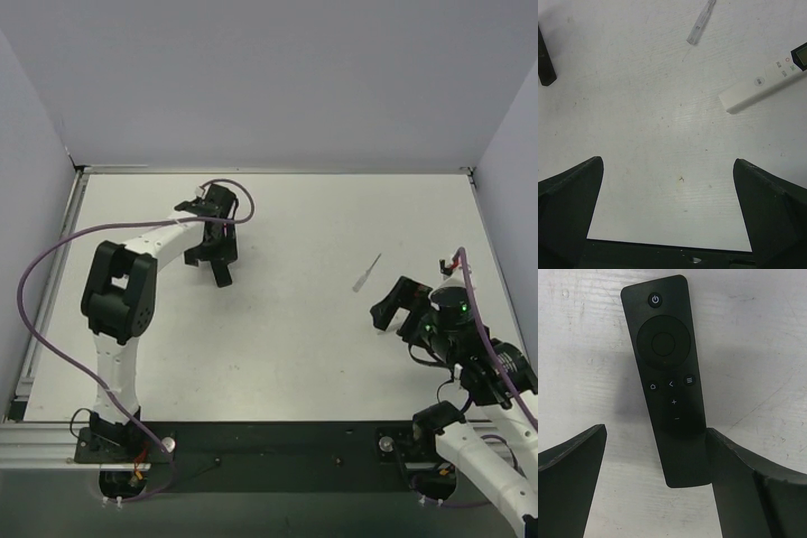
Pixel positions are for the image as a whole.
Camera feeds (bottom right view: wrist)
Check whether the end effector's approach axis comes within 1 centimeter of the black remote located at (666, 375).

nope

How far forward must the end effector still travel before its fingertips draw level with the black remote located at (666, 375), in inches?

0.9 inches

